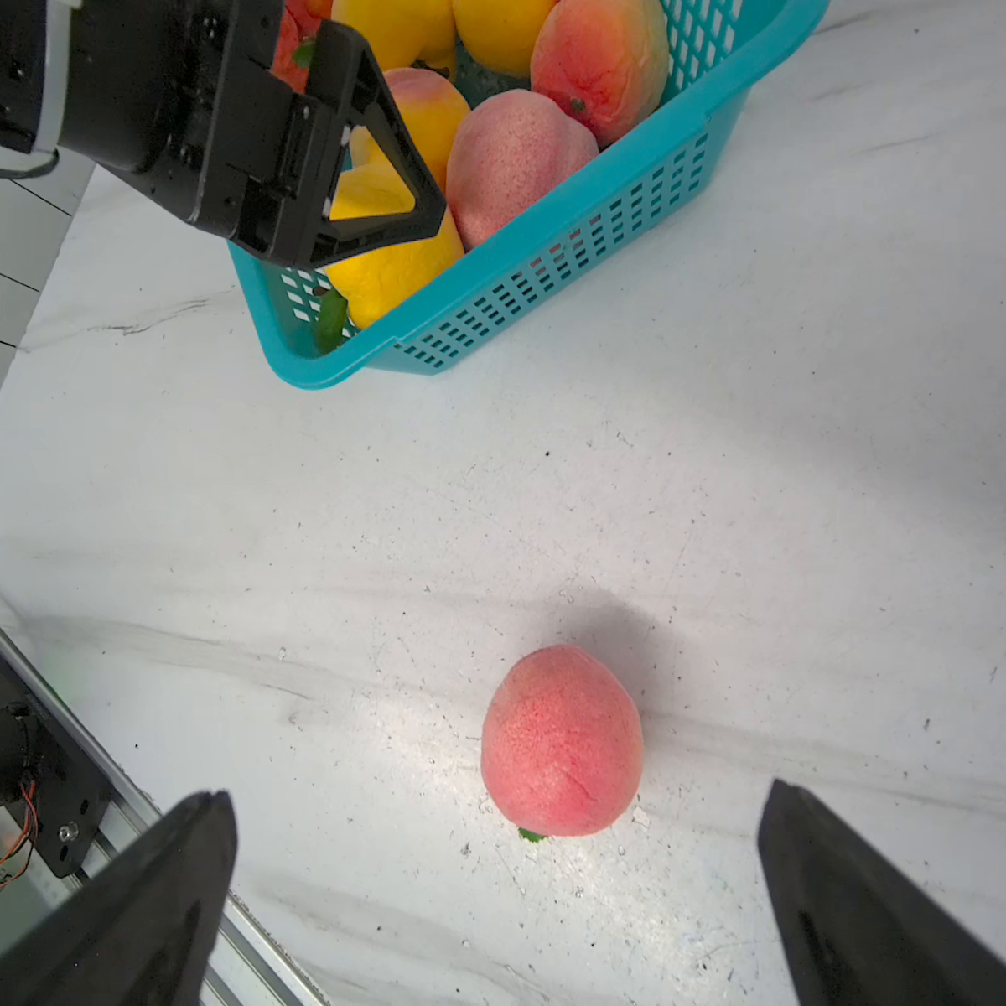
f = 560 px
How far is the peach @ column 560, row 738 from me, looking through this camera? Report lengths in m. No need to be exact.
Around 0.23 m
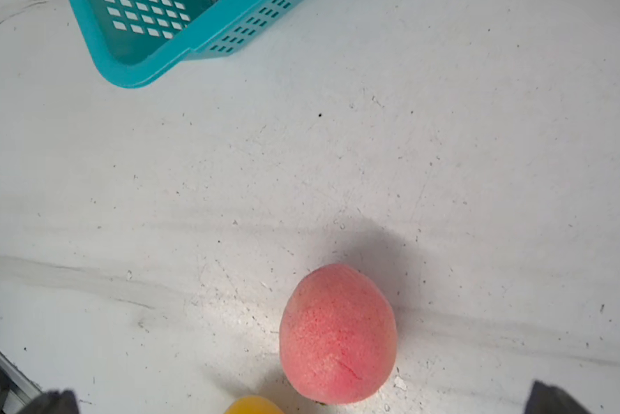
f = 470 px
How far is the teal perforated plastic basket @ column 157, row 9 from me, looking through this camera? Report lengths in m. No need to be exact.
Around 0.35 m
